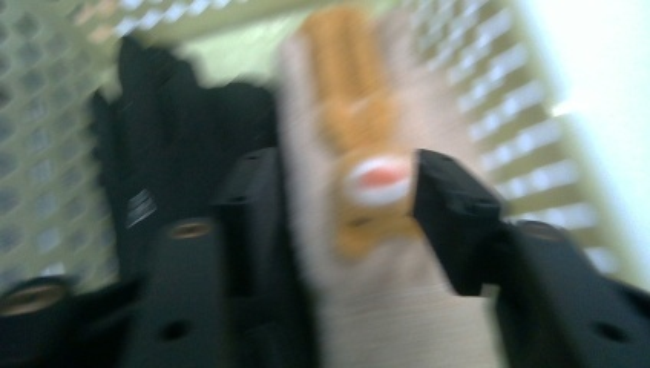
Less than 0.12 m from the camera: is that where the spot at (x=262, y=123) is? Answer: no
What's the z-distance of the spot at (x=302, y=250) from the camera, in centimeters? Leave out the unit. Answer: 15.6
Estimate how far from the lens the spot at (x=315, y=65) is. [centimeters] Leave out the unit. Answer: 16.4
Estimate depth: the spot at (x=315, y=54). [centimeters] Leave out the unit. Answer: 16.5
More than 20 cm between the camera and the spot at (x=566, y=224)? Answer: no
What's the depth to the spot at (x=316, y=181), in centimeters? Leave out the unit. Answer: 15.6
